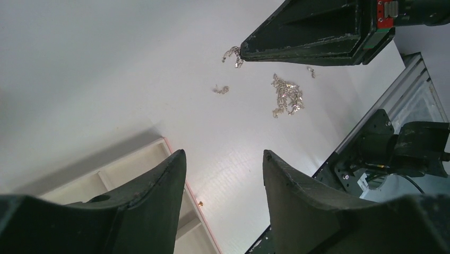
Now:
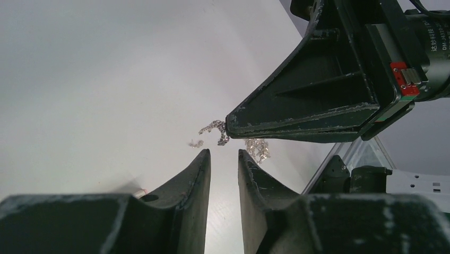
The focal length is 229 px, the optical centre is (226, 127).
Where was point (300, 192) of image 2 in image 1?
[334, 148]
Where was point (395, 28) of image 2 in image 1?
moved
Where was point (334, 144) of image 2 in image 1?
[380, 96]
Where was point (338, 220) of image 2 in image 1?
on the gripper
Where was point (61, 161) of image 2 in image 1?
[77, 104]
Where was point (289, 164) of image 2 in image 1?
[324, 117]
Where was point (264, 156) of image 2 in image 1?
[296, 107]
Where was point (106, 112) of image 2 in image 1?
[120, 51]
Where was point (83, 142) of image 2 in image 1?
[98, 84]
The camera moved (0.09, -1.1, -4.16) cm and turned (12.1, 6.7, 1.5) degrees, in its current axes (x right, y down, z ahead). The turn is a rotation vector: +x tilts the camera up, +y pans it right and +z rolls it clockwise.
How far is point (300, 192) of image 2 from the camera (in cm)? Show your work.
Match in image 1: (334, 148)
Lens distortion: small
Corrected for the turn = (334, 148) rotated by (-12.1, -6.7, -1.5) degrees = (308, 194)
Shift in x = 308 - 300 = 8 px, too small to triangulate
Estimated depth ≈ 50.0 cm
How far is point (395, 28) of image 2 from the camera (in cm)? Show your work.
Match in image 1: it moved, so can't triangulate
Estimated depth ≈ 12.4 cm
